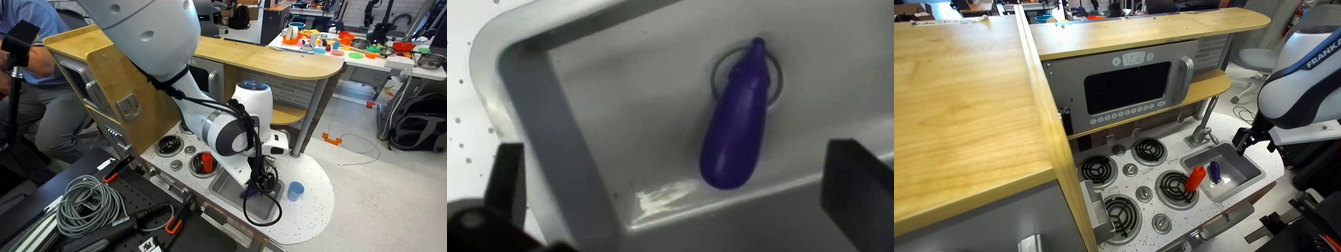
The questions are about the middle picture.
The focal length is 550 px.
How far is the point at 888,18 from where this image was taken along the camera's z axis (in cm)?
31.6

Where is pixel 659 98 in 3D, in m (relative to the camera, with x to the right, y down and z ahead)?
(-0.007, -0.017, 0.334)

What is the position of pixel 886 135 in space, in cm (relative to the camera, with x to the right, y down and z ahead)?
(11.8, 0.5, 33.3)

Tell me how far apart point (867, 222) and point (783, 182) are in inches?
7.86

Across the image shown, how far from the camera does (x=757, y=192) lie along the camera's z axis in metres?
0.341

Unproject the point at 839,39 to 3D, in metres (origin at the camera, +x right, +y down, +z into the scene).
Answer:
(0.091, -0.048, 0.320)

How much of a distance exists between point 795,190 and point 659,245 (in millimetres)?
84

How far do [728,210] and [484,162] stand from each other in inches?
5.69

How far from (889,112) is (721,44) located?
100 millimetres

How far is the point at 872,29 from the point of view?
0.318m

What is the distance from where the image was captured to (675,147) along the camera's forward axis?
0.342 meters

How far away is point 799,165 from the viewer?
1.108 ft

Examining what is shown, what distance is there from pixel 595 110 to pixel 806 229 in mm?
134

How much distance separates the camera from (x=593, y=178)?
1.102 feet

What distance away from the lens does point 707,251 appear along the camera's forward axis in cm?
31.1

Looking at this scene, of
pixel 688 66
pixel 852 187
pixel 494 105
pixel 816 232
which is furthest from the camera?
pixel 688 66

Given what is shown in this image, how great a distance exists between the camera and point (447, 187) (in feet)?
0.930

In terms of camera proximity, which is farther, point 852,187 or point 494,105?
point 494,105

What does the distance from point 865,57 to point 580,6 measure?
165mm

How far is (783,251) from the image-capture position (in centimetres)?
29.3

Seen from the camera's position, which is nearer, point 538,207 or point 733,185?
point 538,207

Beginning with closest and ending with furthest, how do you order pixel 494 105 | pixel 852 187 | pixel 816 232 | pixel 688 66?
pixel 852 187, pixel 494 105, pixel 816 232, pixel 688 66

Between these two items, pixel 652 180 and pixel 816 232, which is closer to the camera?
pixel 816 232
